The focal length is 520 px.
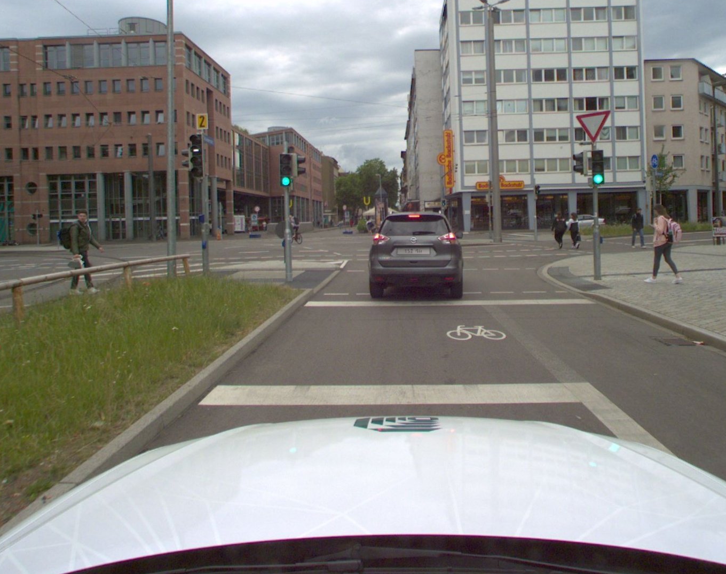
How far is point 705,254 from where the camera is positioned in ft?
54.7

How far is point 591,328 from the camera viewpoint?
7.10 meters

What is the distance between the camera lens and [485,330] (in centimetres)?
719

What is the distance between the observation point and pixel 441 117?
6063cm

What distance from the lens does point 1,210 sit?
173 ft

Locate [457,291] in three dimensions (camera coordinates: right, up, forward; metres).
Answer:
(1.79, -0.07, 9.74)

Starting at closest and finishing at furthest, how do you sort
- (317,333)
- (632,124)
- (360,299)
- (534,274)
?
1. (317,333)
2. (360,299)
3. (534,274)
4. (632,124)

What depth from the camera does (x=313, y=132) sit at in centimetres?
2824

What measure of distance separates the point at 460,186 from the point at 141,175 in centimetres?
3206

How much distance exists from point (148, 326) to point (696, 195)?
5375 centimetres

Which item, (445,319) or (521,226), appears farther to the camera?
(521,226)

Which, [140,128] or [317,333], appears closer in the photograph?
[317,333]

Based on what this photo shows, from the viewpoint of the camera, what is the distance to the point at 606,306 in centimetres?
894

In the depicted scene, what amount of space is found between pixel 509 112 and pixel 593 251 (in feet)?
95.0

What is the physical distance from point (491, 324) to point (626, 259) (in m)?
11.5

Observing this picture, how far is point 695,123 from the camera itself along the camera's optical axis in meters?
45.7

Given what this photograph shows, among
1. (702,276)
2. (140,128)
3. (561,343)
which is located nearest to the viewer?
(561,343)

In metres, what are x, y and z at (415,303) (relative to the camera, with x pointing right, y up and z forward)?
(0.97, -0.28, 9.48)

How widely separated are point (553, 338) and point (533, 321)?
3.98ft

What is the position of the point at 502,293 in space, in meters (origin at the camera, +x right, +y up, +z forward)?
(2.85, -0.12, 10.46)

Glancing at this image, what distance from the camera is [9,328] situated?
569 cm

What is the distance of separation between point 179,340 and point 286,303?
340 cm
